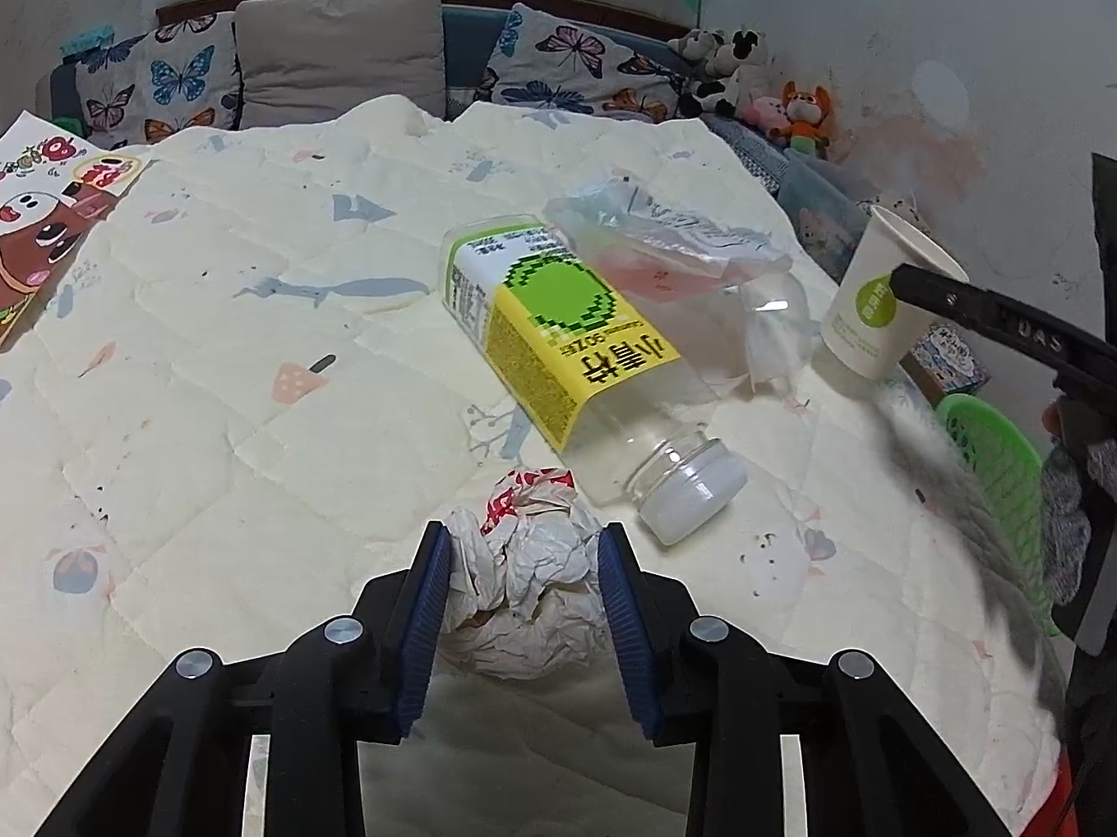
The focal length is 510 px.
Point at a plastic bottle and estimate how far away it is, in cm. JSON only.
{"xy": [597, 379], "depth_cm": 17.4}
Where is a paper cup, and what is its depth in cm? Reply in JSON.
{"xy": [871, 327], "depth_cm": 22.6}
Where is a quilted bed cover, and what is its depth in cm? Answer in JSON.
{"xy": [232, 423], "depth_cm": 18.6}
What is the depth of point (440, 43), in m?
1.151
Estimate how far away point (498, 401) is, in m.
0.217
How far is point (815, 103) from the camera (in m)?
1.068
